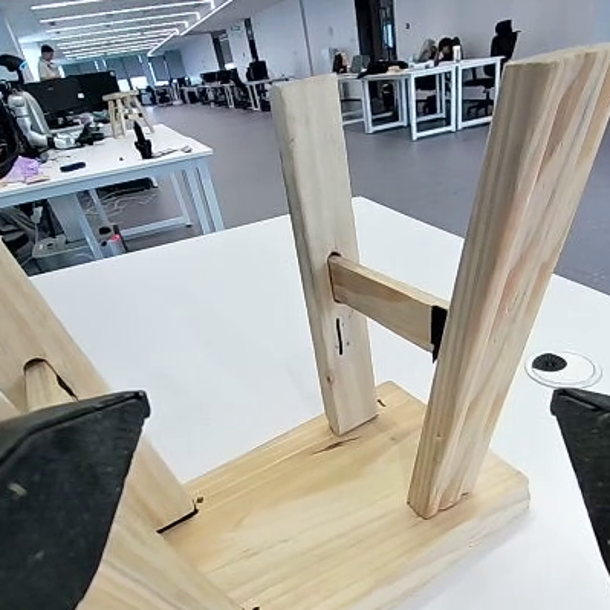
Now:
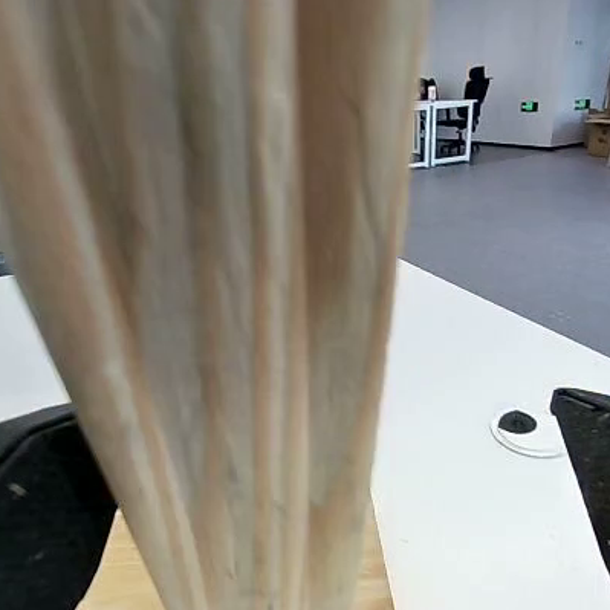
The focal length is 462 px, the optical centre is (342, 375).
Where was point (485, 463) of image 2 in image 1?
[521, 397]
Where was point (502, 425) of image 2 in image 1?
[535, 366]
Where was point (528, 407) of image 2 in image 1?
[559, 350]
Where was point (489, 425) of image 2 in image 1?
[525, 366]
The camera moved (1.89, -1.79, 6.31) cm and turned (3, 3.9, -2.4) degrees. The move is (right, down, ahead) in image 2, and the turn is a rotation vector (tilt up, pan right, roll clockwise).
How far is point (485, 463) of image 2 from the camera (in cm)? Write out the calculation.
In image 1: (521, 397)
Lens distortion: small
Without the rotation = (521, 397) rotated by (-3, -3.9, 2.4) degrees = (485, 427)
Disparity in y = 427 - 463 = -36 px
Pixels from centre = 427 - 375 = 52 px
Depth = (focal length * move down - pixels from centre * move ahead) / disparity = (462 * (-1.79) - 52 * 6.31) / (-36) = (-826.98 - 328.12) / (-36) = -1155.1 / (-36) = 32.1 cm
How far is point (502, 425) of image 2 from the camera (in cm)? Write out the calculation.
In image 1: (535, 366)
Lens distortion: small
Without the rotation = (535, 366) rotated by (-3, -3.9, 2.4) degrees = (499, 397)
Disparity in y = 397 - 425 = -28 px
Pixels from centre = 397 - 375 = 22 px
Depth = (focal length * move down - pixels from centre * move ahead) / disparity = (462 * (-1.79) - 22 * 6.31) / (-28) = (-826.98 - 138.82) / (-28) = -965.8 / (-28) = 34.5 cm
